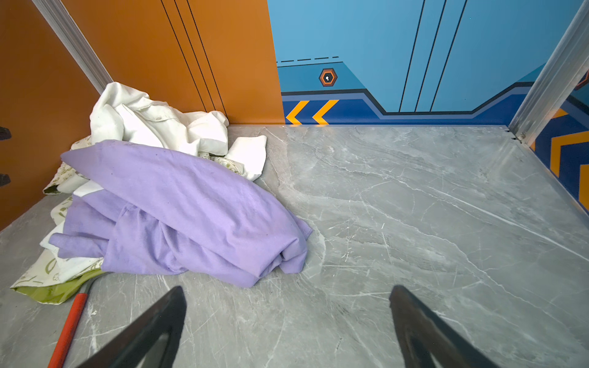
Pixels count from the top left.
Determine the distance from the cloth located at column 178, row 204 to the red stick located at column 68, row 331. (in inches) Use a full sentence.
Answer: In the real scene, the cloth located at column 178, row 204 and the red stick located at column 68, row 331 are separated by 8.5 inches, point to point.
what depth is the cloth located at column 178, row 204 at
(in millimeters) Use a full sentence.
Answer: In camera coordinates, the cloth located at column 178, row 204 has a depth of 348 millimeters.
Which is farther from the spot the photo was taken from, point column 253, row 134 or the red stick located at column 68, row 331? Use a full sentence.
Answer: Measured from the camera, the farther of point column 253, row 134 and the red stick located at column 68, row 331 is point column 253, row 134.
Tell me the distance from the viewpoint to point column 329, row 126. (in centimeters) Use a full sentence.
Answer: The camera is separated from point column 329, row 126 by 62.0 centimeters.
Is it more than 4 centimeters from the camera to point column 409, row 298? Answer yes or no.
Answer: yes
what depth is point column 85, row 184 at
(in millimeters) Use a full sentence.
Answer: The distance from the camera to point column 85, row 184 is 384 millimeters.
